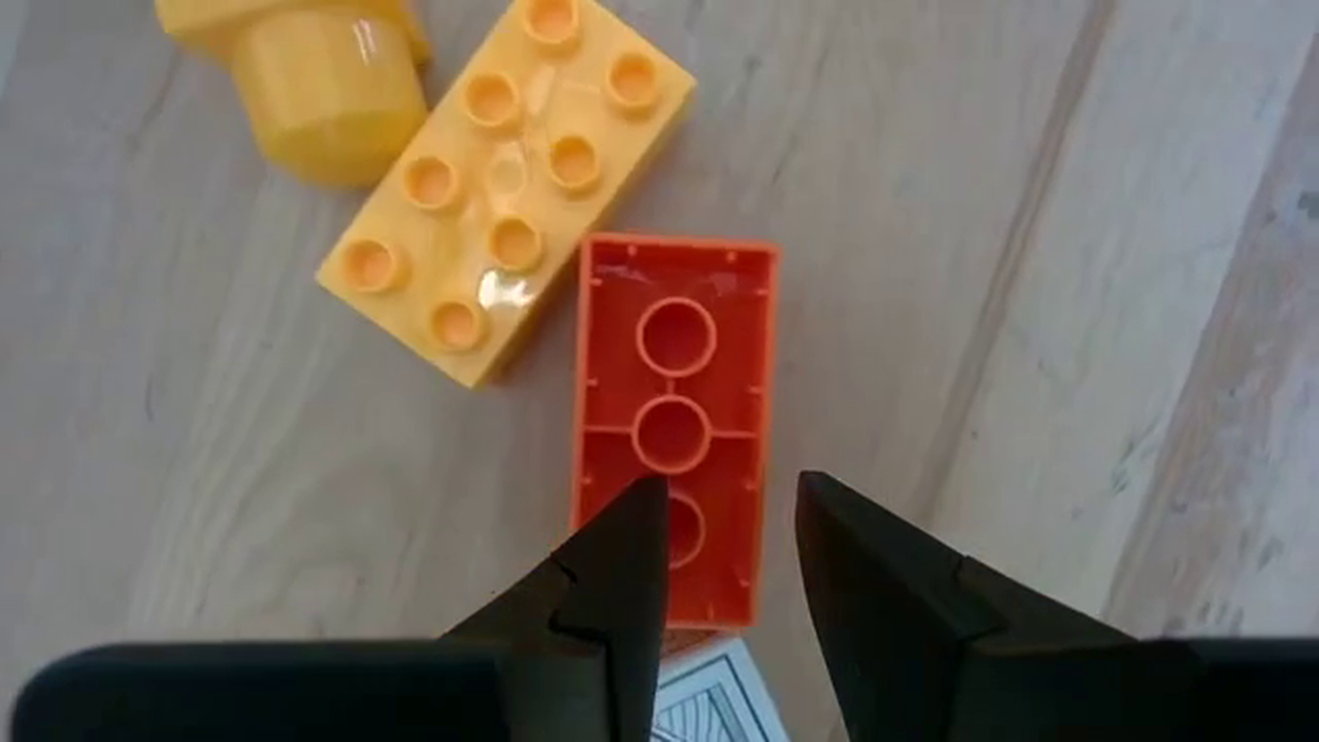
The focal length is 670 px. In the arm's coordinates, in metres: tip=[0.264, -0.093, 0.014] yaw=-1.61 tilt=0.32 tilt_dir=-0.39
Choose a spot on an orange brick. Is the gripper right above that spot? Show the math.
Orange brick: at (674, 446)
Where the gripper would land: (725, 493)
Gap right in the image ≈ -0.008 m
Gap up in the image ≈ 0.008 m
Image right, in the arm's axes = (cos(yaw), sin(yaw)) = (cos(-1.61), sin(-1.61)) = (-0.039, -0.999)
Image up, in the arm's axes = (-sin(yaw), cos(yaw)) = (0.999, -0.039)
Move = gap right × image right + gap up × image up = -0.008 × (-0.039, -0.999) + 0.008 × (0.999, -0.039) = (0.008, 0.008) m
Target = tip + move = (0.264, -0.093) + (0.008, 0.008) = (0.272, -0.085) m
Length of the move = √(0.008² + 0.008²) = 0.011 m
Lined up (within 0.02 m)? 0.011 < 0.02, so yes
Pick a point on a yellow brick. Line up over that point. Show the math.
Yellow brick: at (505, 186)
Where the gripper would land: (725, 493)
Gap right in the image ≈ -0.035 m
Gap up in the image ≈ 0.050 m
Image right, in the arm's axes = (cos(yaw), sin(yaw)) = (cos(-1.61), sin(-1.61)) = (-0.039, -0.999)
Image up, in the arm's axes = (-sin(yaw), cos(yaw)) = (0.999, -0.039)
Move = gap right × image right + gap up × image up = -0.035 × (-0.039, -0.999) + 0.050 × (0.999, -0.039) = (0.051, 0.033) m
Target = tip + move = (0.264, -0.093) + (0.051, 0.033) = (0.315, -0.060) m
Length of the move = √(0.051² + 0.033²) = 0.061 m
Lined up already (within 0.02 m)? 0.061 ≥ 0.02, so no
